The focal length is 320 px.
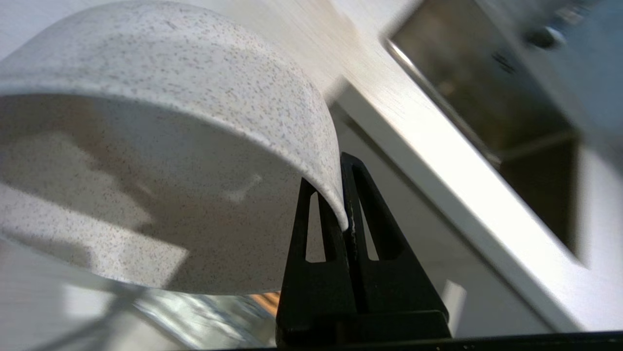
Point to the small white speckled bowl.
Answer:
[161, 146]

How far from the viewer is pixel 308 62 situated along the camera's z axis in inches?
14.15

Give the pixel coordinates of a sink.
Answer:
[486, 97]
